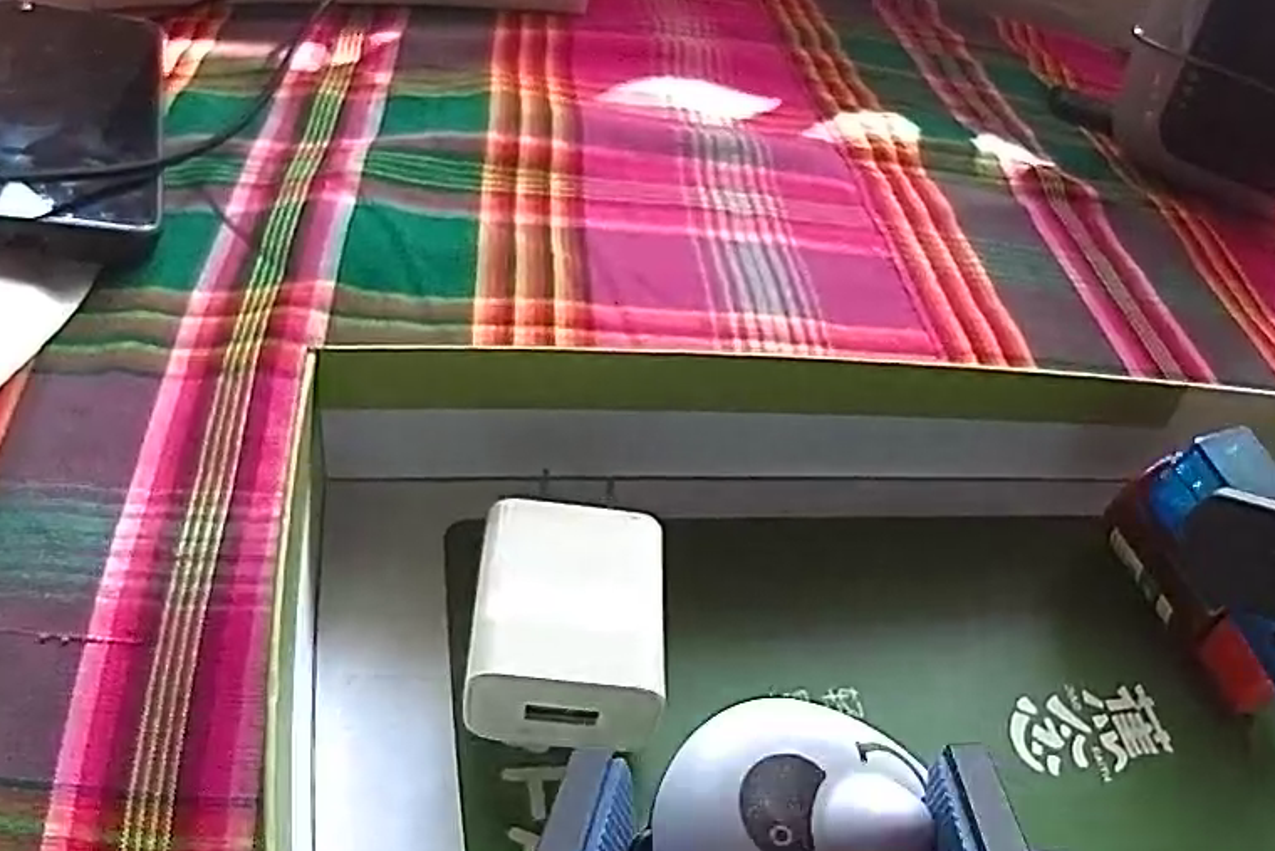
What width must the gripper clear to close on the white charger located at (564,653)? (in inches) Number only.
1.3
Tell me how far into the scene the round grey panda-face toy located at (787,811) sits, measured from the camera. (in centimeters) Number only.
11.5
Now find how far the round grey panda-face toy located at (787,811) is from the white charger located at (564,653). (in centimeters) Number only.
6.1
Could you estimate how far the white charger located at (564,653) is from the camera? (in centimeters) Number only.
16.4
